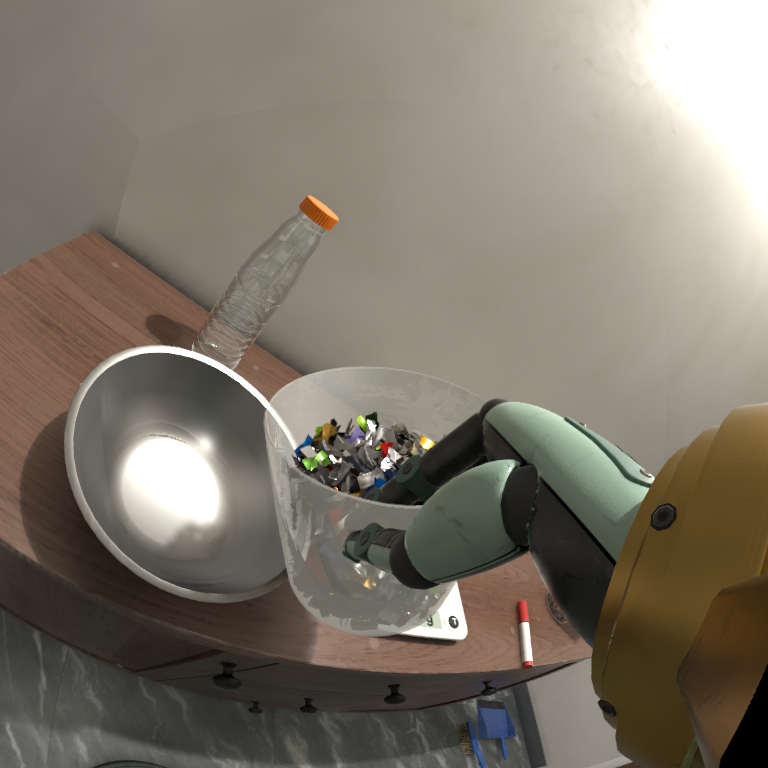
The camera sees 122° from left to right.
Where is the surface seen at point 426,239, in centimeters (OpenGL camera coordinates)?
(6.0, 20.3, -47.6)

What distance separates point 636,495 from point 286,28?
0.552 m

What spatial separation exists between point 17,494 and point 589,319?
0.783 metres

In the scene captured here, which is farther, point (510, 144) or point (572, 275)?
point (572, 275)

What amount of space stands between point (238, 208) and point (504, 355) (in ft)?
1.576

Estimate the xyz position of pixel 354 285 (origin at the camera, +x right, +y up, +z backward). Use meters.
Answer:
(-0.043, 0.142, -0.507)

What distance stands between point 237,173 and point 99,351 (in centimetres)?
28.5

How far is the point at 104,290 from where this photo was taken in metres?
0.346

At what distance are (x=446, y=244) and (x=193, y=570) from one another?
1.599ft

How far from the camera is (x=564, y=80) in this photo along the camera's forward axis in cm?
34.0

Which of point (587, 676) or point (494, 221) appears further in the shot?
point (587, 676)

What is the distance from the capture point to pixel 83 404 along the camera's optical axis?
17.9cm

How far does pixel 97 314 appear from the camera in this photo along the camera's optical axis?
318mm

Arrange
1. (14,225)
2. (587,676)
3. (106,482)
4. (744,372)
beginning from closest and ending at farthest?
(106,482) < (14,225) < (744,372) < (587,676)

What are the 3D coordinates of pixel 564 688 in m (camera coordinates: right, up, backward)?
(0.903, -1.523, -1.186)

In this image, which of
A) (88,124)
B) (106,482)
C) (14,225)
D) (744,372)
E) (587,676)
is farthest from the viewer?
(587,676)

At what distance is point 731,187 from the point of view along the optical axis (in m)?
0.410

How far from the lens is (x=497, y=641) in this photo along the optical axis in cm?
42.6

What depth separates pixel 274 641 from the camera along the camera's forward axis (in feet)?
0.786

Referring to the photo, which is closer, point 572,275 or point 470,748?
point 572,275

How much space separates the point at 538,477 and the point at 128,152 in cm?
59.3

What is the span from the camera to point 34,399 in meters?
0.207

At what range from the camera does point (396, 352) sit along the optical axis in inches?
22.70
